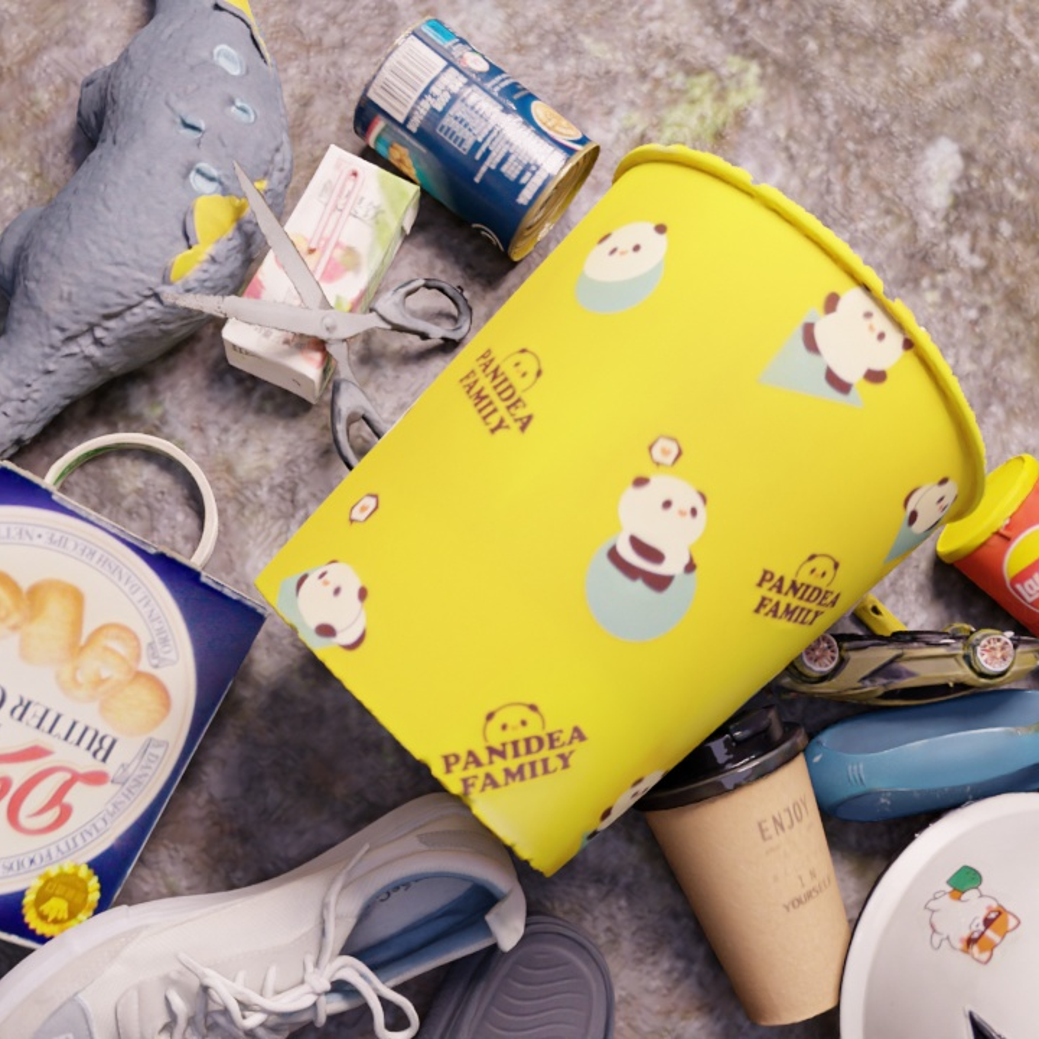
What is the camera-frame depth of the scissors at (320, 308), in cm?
64.8
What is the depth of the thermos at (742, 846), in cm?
64.4
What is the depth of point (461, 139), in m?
0.66
